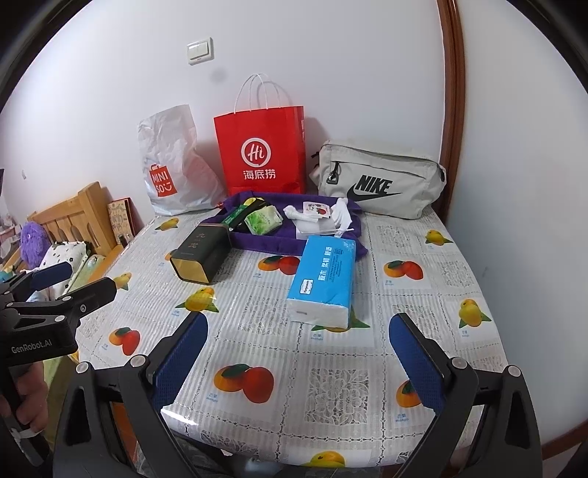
What's the z-distance of the surface at <134, 313> from the camera in cm? No need to be exact. Digits only. Answer: 35
What's the z-distance of the surface at <219, 260> from the camera in cm? No need to be exact. Digits only. Answer: 44
What's the z-distance of the surface at <454, 238> from the camera in cm? No need to be exact. Digits only. Answer: 65
What's the z-distance of the surface at <346, 191> from the camera in cm? No need to be exact. Digits only. Answer: 58
